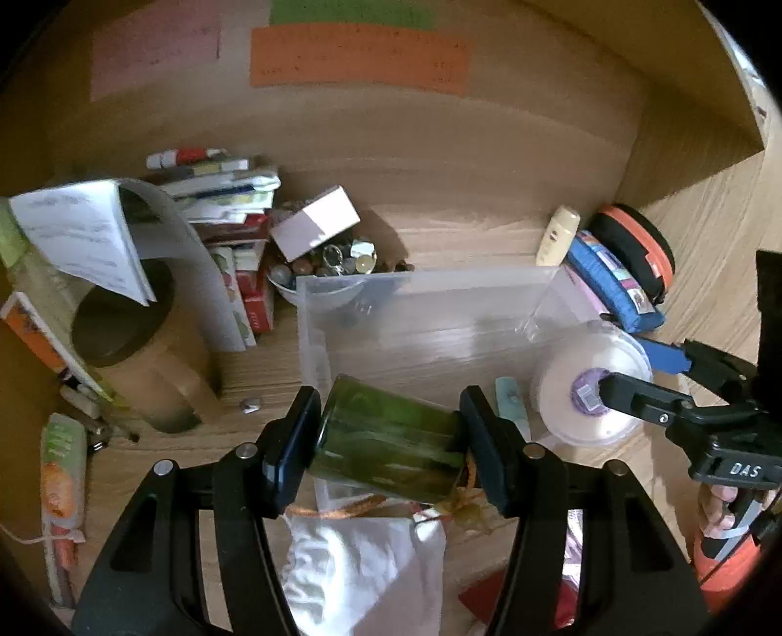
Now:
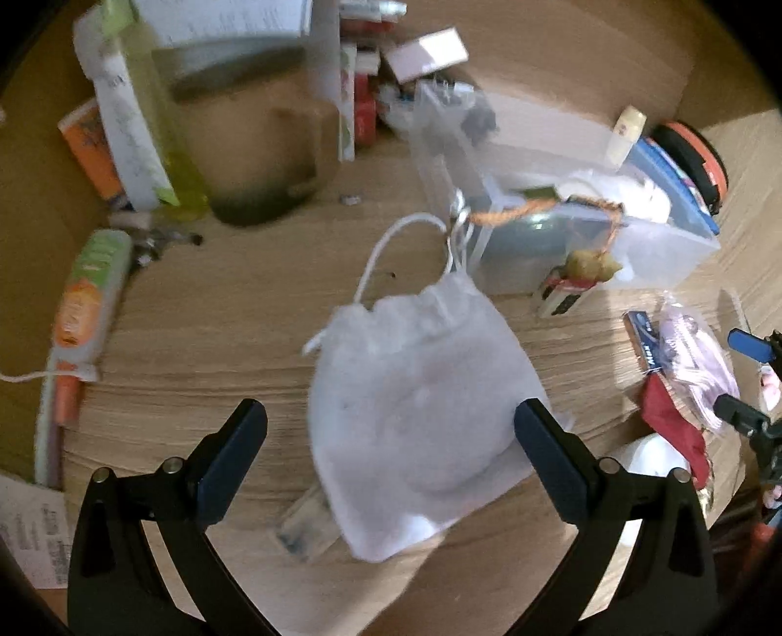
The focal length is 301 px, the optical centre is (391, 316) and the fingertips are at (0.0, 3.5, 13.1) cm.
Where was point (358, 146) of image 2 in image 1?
[258, 333]
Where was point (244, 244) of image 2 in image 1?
[169, 446]
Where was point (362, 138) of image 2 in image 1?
[259, 328]
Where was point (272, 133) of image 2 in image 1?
[163, 387]
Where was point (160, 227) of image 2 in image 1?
[104, 415]
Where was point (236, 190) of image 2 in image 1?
[149, 414]
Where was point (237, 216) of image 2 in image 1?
[159, 427]
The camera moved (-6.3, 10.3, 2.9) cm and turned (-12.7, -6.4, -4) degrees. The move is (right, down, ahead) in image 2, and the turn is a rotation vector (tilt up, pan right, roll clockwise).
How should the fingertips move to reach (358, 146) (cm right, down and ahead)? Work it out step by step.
Same point in image 1: (258, 333)
Lens distortion: too large to triangulate
Estimated depth ≈ 24.0 cm
Right of the camera ≈ -3.0 cm
Down from the camera ≈ -15.4 cm
From the fingertips = (right, down, depth) - fingertips = (-3.0, -15.4, 24.0) - (0.0, 3.5, 13.1) = (-3.0, -18.9, 10.9) cm
Would closing now pinch that exact spot? no
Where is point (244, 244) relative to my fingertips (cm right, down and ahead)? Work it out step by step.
Same point in image 1: (169, 446)
Lens distortion: too large to triangulate
Estimated depth ≈ 18.6 cm
Right of the camera ≈ -10.2 cm
Down from the camera ≈ -5.0 cm
From the fingertips = (right, down, depth) - fingertips = (-10.2, -5.0, 18.6) - (0.0, 3.5, 13.1) = (-10.2, -8.5, 5.5) cm
Would closing now pinch that exact spot? no
